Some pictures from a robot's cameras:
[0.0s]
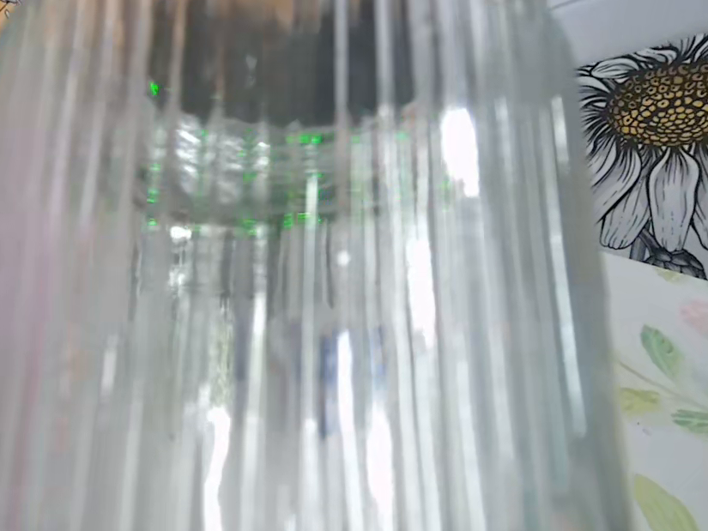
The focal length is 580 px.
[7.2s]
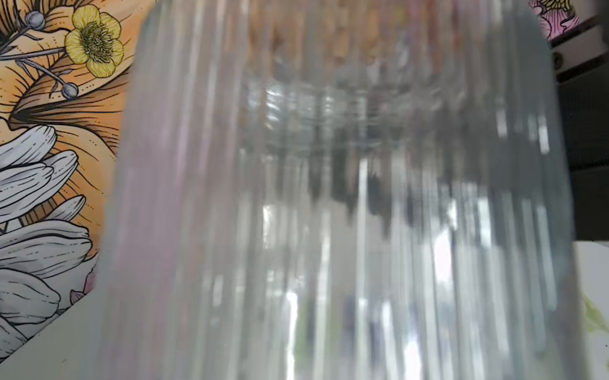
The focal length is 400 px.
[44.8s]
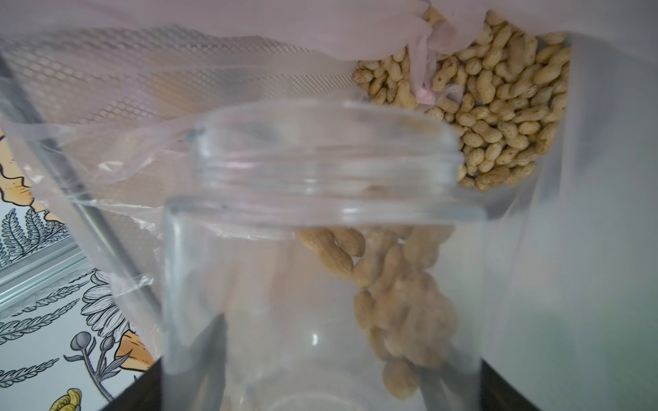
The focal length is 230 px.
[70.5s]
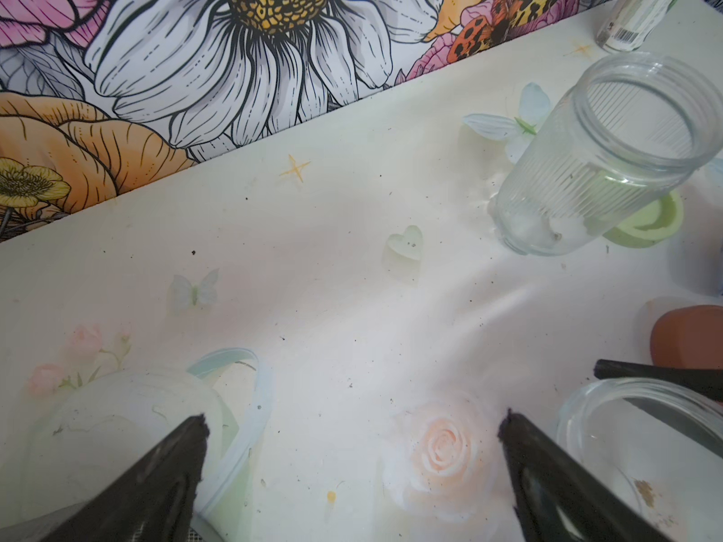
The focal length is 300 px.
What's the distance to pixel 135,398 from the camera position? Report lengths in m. About 0.241 m.
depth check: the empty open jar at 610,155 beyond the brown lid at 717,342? no
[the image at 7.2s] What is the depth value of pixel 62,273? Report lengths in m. Maybe 0.470 m.
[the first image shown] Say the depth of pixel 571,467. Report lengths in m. Roughly 0.054 m.
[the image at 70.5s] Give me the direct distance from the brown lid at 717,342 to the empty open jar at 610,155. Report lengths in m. About 0.194 m apart.
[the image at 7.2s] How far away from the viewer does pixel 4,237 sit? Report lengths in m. Looks like 0.405 m.
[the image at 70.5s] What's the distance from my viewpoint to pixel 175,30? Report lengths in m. It's 0.221 m away.
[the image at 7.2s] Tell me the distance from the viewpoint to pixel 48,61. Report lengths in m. Its depth is about 0.381 m.
